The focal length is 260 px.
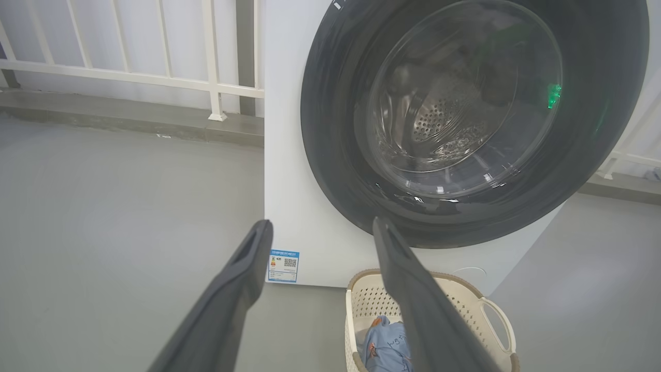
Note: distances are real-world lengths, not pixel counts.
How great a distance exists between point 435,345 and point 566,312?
2.948ft

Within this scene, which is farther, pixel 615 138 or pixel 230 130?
pixel 230 130

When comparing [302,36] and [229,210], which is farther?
[229,210]

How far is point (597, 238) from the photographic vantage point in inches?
38.63

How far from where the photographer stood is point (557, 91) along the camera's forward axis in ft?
1.185

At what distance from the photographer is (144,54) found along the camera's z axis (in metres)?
0.965

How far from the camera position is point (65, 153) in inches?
36.07

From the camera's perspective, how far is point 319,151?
15.02 inches

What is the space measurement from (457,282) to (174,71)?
122.1 centimetres

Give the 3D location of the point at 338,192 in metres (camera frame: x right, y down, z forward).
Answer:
(0.012, 0.012, 0.422)

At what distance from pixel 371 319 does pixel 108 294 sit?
1.839ft

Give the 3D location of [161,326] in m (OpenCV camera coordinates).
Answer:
(-0.329, 0.273, 0.494)

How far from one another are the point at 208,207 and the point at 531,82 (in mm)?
837

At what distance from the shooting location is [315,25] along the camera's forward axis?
0.322 meters

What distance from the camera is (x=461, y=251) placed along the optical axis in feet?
1.828

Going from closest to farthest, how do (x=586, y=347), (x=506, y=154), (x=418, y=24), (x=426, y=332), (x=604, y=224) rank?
(x=426, y=332) → (x=418, y=24) → (x=506, y=154) → (x=586, y=347) → (x=604, y=224)

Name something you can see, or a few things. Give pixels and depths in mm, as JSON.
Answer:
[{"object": "white railing", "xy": [128, 76], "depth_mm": 986}]

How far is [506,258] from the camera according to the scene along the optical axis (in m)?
0.581
